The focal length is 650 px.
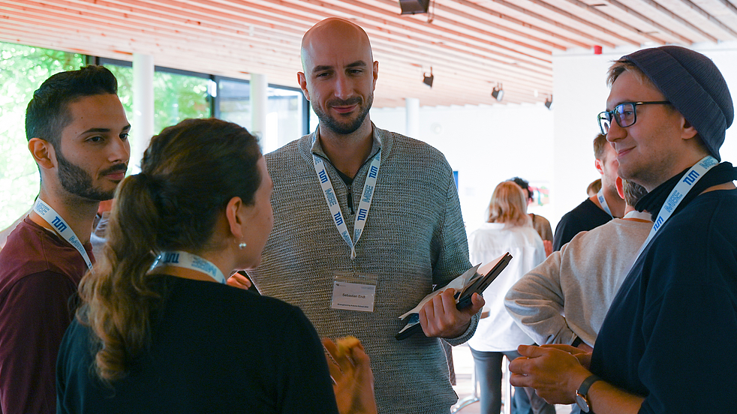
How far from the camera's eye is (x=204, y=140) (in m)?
1.22

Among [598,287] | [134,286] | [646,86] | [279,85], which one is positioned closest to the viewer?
[134,286]

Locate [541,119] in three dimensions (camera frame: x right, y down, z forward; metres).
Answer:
(4.09, -2.07, 15.34)

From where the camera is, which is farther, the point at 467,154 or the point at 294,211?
the point at 467,154

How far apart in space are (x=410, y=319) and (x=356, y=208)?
37cm

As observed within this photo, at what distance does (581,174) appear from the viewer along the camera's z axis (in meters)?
8.88

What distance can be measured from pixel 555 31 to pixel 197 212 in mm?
7502

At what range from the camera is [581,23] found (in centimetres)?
755

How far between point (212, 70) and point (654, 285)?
11213 millimetres

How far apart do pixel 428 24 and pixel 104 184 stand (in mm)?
6409

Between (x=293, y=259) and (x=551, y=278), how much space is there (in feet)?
4.06

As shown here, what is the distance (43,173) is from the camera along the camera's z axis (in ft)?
6.00

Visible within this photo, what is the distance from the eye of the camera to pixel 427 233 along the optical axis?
2048 mm

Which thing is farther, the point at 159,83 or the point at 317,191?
the point at 159,83

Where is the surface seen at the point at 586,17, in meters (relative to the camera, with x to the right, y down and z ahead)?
(2.46, -2.14, 7.32)

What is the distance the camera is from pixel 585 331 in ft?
8.42

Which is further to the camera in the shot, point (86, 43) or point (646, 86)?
point (86, 43)

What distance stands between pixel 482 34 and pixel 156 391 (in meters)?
7.87

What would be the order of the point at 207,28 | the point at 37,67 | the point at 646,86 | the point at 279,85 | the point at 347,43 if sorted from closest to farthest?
the point at 646,86
the point at 347,43
the point at 207,28
the point at 37,67
the point at 279,85

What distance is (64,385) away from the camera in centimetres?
126

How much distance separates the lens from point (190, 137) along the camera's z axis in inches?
48.0

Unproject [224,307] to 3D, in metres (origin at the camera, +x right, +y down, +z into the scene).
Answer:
(-0.25, 0.17, 1.12)

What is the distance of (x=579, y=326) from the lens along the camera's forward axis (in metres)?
2.58
